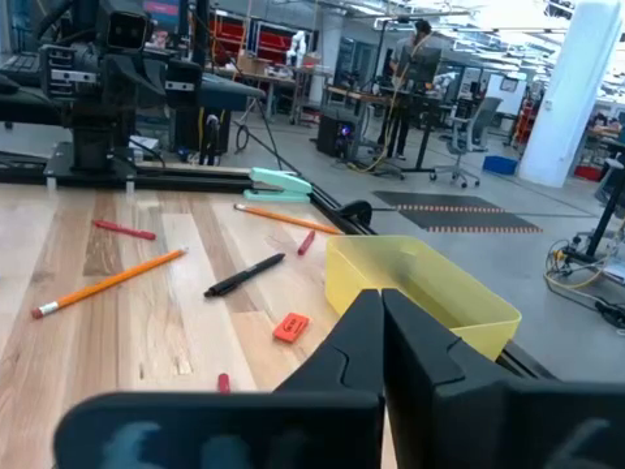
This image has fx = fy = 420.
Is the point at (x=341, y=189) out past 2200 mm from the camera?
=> yes
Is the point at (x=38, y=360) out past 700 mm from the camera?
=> no
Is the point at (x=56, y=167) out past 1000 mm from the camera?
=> no
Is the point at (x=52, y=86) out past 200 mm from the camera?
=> yes
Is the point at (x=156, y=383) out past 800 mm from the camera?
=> no
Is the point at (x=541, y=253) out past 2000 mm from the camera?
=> yes
